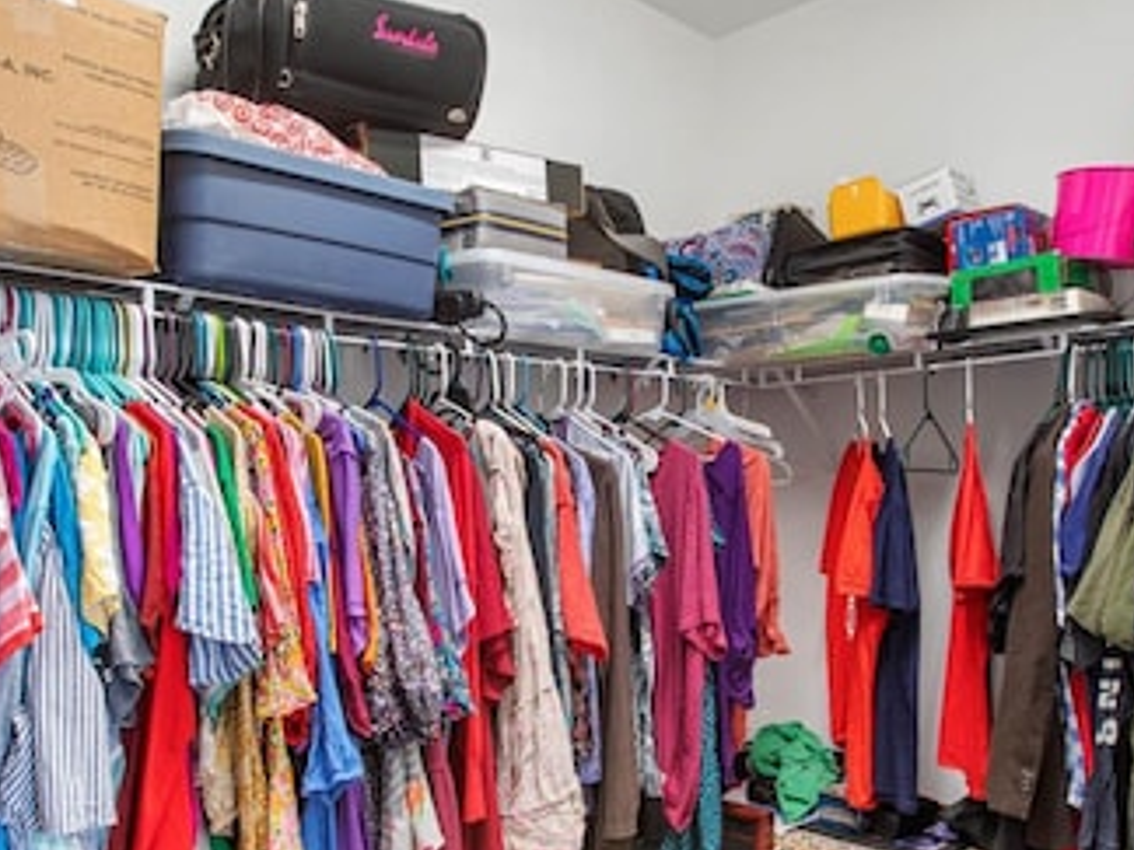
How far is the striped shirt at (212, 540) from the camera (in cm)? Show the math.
Opposite edges: (182, 415), (226, 688)
Physical size ≈ 38.2 cm
Apparent size = √((226 - 182)² + (688 - 415)²) = 277 px
Focal length ≈ 1080 px
Depth = focal length × physical size / apparent size = 1080 × 38.2 / 277 = 148.9 cm
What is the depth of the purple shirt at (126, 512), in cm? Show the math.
Opposite edges: (125, 419), (130, 602)
Physical size ≈ 25.5 cm
Apparent size = √((130 - 125)² + (602 - 419)²) = 183 px
Depth = focal length × physical size / apparent size = 1080 × 25.5 / 183 = 150.5 cm
